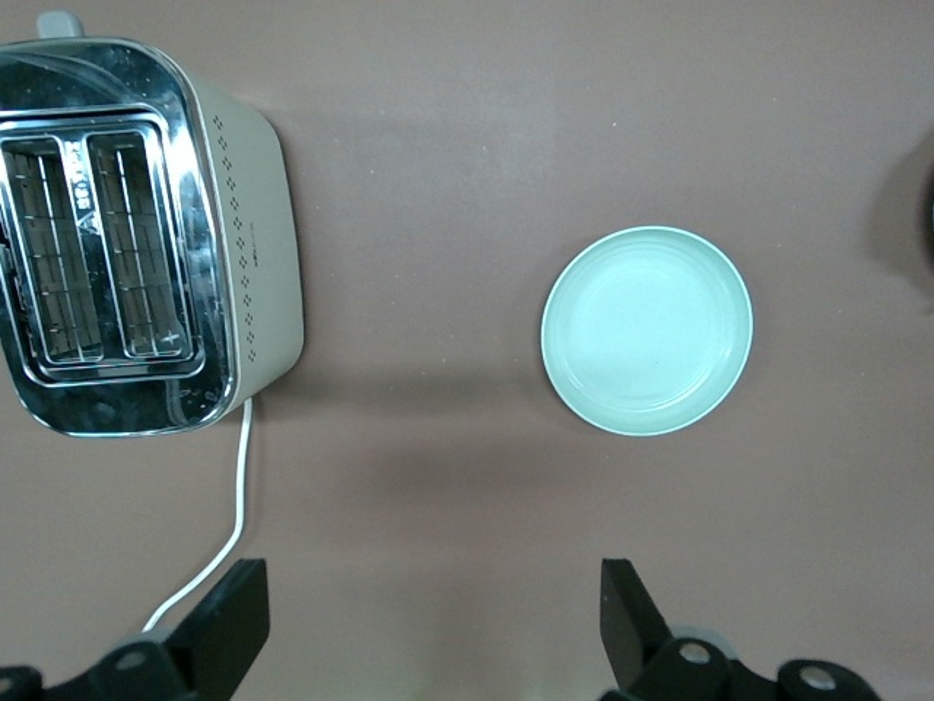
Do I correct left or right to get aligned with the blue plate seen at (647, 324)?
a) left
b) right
b) right
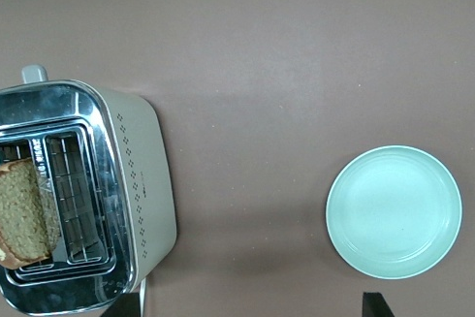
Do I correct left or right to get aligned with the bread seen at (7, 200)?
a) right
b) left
b) left
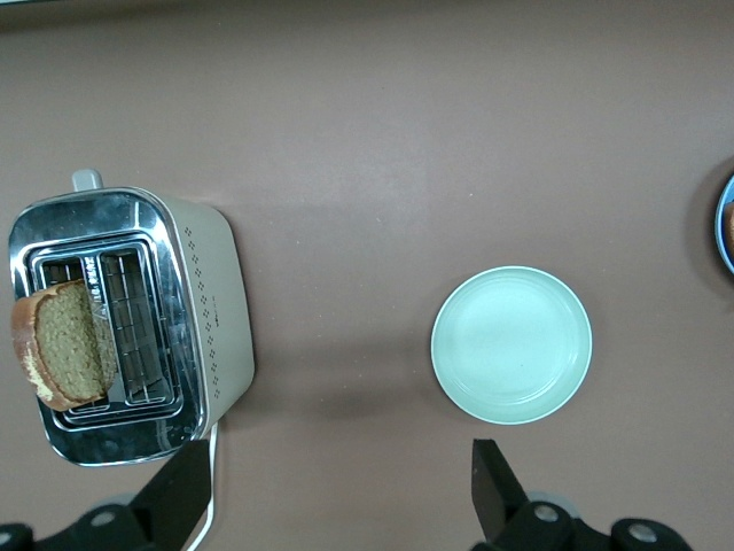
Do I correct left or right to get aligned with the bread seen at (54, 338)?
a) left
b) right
a) left
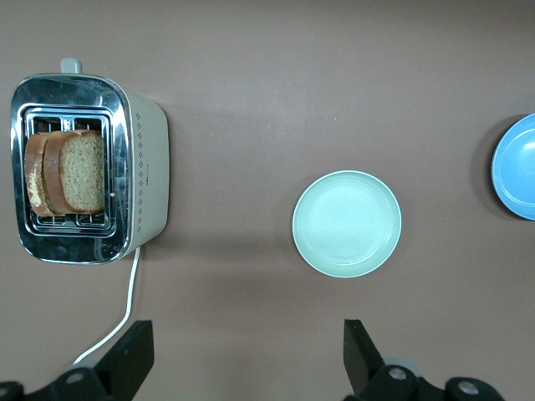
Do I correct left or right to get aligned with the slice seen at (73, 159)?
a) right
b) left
b) left
